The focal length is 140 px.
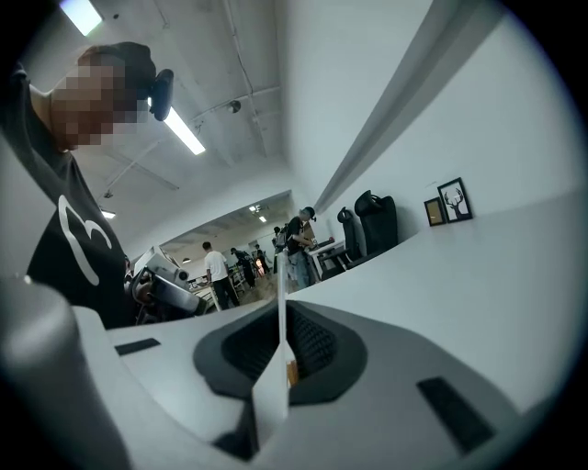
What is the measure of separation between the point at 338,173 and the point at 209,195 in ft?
8.861

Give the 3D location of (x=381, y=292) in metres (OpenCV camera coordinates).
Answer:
(0.259, 0.166, 0.337)

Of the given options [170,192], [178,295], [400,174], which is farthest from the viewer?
[170,192]

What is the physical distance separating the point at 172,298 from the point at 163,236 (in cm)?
391.6

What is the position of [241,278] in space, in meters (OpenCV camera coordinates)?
(-1.584, 1.423, 4.194)

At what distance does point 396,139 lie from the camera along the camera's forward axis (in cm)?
60.0

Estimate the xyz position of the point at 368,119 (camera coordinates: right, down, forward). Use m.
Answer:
(0.436, -0.640, 0.584)

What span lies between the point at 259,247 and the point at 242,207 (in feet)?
5.889

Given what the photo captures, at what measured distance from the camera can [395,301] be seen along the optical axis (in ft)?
0.888

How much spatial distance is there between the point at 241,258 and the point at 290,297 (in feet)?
12.766

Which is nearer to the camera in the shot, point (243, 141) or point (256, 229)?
point (243, 141)

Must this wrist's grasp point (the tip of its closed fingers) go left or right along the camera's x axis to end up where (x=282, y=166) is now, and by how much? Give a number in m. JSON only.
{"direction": "left", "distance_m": 0.169}

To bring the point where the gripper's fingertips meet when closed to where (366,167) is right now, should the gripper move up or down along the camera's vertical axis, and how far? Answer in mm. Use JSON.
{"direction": "up", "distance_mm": 591}

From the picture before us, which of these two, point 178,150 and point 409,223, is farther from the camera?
point 178,150

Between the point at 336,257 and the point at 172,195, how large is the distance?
3751 millimetres

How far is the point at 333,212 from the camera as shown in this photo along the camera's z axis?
203.6 centimetres

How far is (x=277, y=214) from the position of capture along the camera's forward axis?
4.309m

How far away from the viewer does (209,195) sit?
2740mm

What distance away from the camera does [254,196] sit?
109.54 inches

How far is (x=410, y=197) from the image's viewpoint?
70.8cm

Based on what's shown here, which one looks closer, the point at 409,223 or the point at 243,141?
the point at 409,223

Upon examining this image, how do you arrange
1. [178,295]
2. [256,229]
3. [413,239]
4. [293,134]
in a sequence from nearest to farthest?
1. [178,295]
2. [413,239]
3. [293,134]
4. [256,229]

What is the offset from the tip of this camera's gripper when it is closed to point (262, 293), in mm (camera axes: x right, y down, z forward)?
(-732, 1487, 3308)

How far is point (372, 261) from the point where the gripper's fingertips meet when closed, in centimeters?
62.9

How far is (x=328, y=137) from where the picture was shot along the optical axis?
1.039 metres

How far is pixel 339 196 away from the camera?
64.36 inches

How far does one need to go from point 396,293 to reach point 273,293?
3189mm
